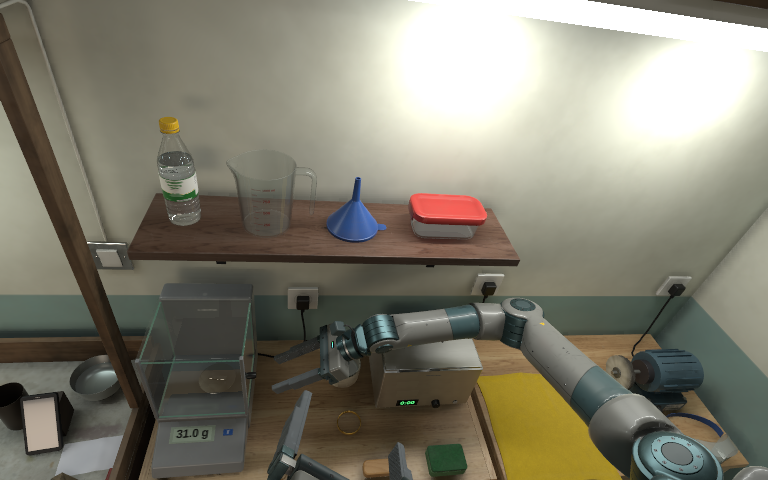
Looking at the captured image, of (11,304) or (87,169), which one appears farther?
(11,304)

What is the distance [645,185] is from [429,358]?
731 mm

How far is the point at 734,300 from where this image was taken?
1323 mm

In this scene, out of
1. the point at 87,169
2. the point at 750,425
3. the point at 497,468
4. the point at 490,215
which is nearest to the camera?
the point at 87,169

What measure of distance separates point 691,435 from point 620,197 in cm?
76.9

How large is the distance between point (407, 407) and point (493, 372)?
0.317m

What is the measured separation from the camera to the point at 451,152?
38.51 inches

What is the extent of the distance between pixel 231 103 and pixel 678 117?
1009 mm

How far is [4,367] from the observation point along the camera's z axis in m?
1.146

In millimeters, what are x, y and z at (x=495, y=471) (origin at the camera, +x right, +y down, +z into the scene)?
(307, 637, 1168)

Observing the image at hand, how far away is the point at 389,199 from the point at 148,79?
55.3 cm

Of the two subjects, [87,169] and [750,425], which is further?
[750,425]

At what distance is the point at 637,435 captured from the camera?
2.154 feet

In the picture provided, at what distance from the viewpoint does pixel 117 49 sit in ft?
2.472

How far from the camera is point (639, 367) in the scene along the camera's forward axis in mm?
1285

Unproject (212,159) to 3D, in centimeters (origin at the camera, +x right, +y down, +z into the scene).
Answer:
(-36.8, -17.3, 91.0)

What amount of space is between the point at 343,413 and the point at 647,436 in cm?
74.8

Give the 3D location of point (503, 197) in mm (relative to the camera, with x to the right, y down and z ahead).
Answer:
(305, -108, 1082)

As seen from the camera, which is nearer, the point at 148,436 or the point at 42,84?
the point at 42,84

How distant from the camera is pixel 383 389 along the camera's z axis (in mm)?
1124

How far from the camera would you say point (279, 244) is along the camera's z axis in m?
0.867

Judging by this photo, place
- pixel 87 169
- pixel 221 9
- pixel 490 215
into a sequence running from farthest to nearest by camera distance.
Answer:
pixel 490 215
pixel 87 169
pixel 221 9

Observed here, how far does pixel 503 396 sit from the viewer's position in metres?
1.277
